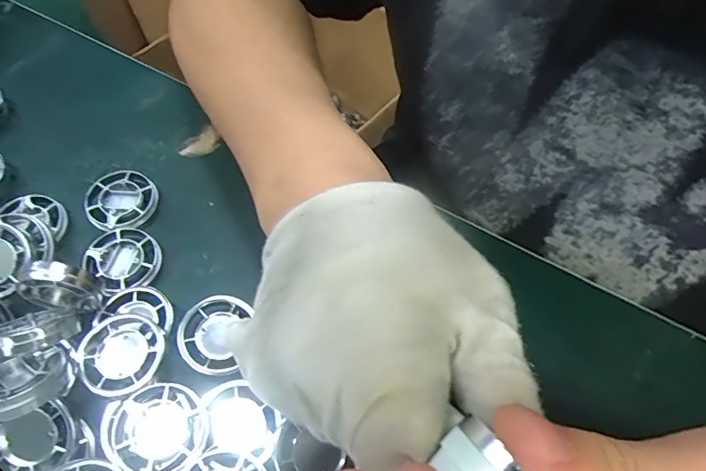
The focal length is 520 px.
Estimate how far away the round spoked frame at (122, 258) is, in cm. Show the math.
Opposite edges: (82, 262), (162, 262)
Real size: about 4.2 cm
Apparent size = 162 - 82 = 80 px
Distance from the camera = focal length * real size / apparent size = 520 * 4.2 / 80 = 27.3 cm
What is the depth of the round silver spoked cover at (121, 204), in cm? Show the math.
Opposite edges: (84, 200), (159, 200)
Real size: about 4.2 cm
Apparent size = 159 - 84 = 75 px
Distance from the camera = focal length * real size / apparent size = 520 * 4.2 / 75 = 29.1 cm
